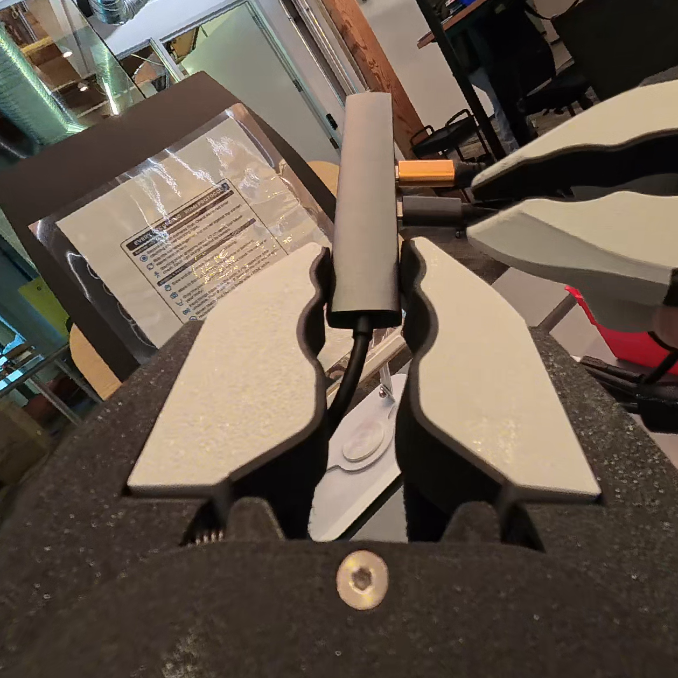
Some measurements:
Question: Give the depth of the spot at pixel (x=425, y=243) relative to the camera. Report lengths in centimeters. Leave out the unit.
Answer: 11.9

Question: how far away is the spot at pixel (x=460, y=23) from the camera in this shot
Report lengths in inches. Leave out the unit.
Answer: 80.7

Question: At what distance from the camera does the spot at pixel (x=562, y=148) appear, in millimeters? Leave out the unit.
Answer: 118

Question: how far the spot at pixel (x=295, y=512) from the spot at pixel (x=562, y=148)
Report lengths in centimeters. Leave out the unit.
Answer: 35.4

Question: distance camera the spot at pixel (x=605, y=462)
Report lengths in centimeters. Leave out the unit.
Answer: 6.7

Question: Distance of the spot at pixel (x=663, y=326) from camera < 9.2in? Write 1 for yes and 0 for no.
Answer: 1

